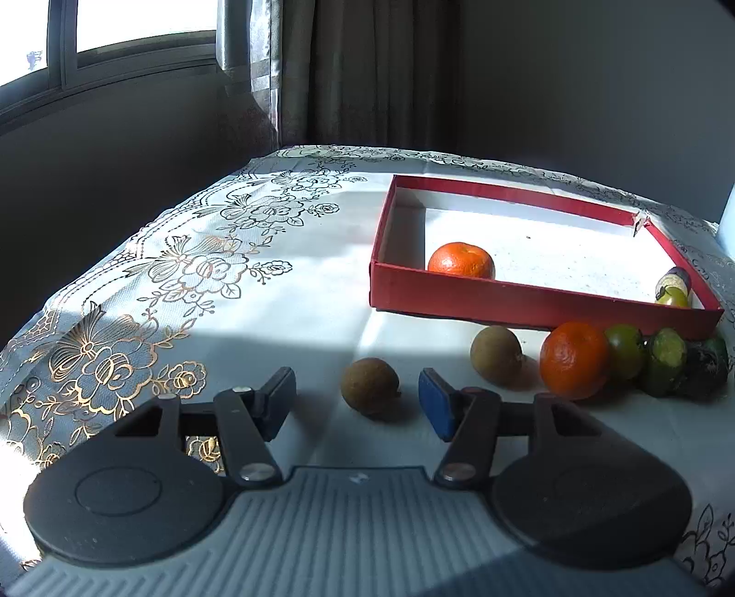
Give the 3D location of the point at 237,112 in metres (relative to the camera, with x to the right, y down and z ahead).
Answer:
(-0.267, -0.396, 0.649)

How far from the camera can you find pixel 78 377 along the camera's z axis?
159 mm

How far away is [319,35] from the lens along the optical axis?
1.930ft

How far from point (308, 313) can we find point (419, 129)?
1.085 meters

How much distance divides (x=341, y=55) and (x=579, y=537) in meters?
0.803

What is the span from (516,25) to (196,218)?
4.353 ft

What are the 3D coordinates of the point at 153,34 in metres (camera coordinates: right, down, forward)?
(-0.461, -0.580, 0.496)

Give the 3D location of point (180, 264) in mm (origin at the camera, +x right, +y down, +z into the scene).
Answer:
(-155, -24, 270)

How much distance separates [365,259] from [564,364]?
0.572 ft

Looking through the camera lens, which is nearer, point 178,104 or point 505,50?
point 178,104

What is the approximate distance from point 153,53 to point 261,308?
2.337 ft

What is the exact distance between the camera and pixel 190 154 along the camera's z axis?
2.223 feet

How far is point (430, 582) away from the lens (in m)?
0.034

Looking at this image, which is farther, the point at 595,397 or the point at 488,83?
the point at 488,83

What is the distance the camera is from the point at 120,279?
0.843ft

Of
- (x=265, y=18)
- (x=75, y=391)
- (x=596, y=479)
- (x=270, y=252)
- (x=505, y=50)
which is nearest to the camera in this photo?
(x=596, y=479)

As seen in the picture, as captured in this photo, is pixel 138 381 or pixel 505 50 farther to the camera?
pixel 505 50

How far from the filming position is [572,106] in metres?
0.960

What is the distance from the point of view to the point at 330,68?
0.626m

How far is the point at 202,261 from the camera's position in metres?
0.272

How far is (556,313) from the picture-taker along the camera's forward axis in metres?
0.197

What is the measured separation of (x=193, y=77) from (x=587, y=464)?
0.875m

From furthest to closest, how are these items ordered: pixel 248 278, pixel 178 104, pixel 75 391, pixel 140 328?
1. pixel 178 104
2. pixel 248 278
3. pixel 140 328
4. pixel 75 391
